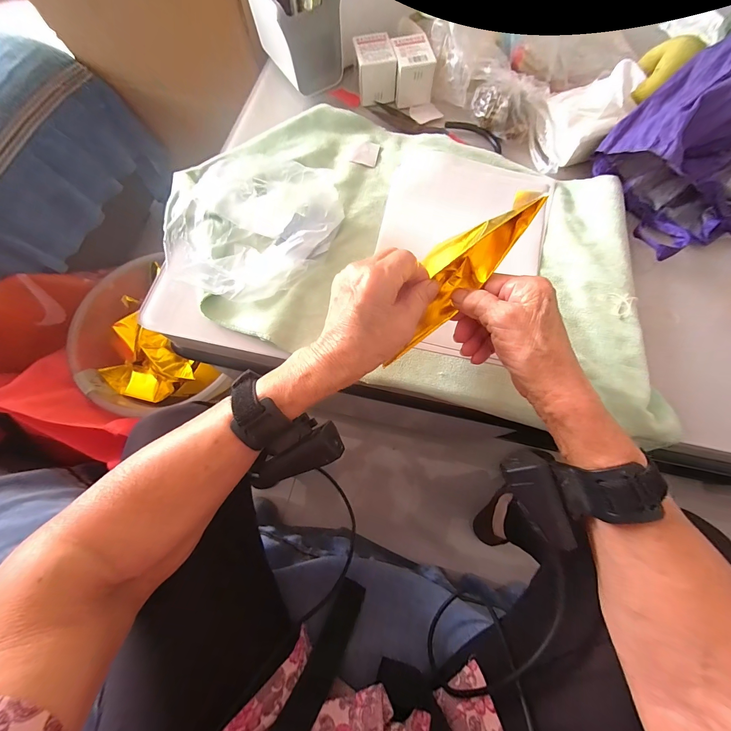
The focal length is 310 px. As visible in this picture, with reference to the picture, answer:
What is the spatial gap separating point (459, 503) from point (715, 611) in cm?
100.1

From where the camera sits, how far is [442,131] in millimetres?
438

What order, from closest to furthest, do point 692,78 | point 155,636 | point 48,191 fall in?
1. point 155,636
2. point 692,78
3. point 48,191

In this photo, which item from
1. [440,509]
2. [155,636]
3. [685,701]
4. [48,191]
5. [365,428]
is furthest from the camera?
[365,428]

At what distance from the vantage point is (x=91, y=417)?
58.9cm

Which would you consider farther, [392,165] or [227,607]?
[392,165]

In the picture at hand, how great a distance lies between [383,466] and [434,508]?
25.6cm

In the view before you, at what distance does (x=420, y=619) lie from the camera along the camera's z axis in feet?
1.267

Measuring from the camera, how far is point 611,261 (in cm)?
34.6

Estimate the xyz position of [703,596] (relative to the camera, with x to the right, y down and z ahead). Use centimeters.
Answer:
(20.3, 13.9, 18.6)

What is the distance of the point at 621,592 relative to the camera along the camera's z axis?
21.7cm

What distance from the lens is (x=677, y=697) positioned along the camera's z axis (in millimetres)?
196

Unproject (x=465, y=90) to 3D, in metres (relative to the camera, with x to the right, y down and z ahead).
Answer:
(0.139, -0.382, 0.431)

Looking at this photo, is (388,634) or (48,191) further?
(48,191)

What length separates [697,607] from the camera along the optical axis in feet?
0.610

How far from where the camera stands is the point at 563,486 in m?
0.230

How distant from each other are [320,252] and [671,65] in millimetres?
500

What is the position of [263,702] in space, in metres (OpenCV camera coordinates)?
(-0.090, 0.298, 0.274)

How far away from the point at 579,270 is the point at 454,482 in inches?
37.94

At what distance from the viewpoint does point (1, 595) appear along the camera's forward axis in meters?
0.167

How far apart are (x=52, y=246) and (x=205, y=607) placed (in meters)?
0.802

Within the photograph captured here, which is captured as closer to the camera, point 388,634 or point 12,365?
point 388,634

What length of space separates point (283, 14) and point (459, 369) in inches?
20.30
